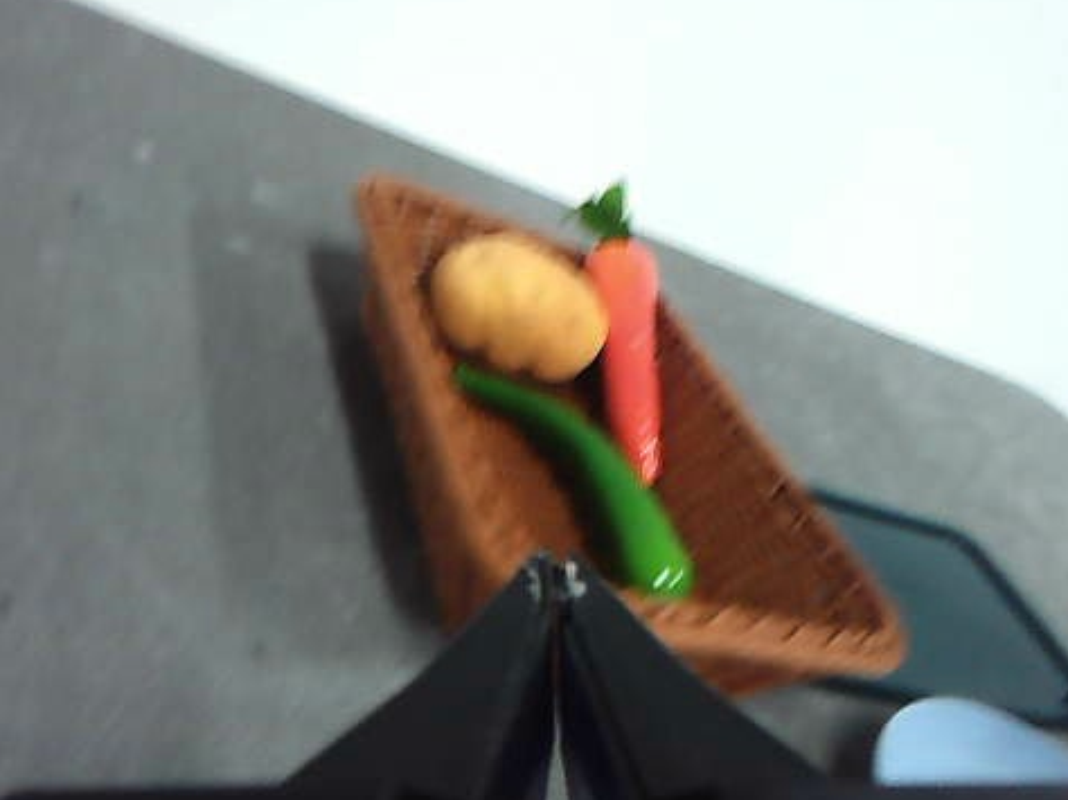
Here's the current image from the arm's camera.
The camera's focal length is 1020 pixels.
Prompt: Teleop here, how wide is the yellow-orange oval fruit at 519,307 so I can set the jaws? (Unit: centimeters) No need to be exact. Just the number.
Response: 9

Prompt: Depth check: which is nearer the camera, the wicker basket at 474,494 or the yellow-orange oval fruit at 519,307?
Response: wicker basket

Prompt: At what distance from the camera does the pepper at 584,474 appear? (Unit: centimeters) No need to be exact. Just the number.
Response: 44

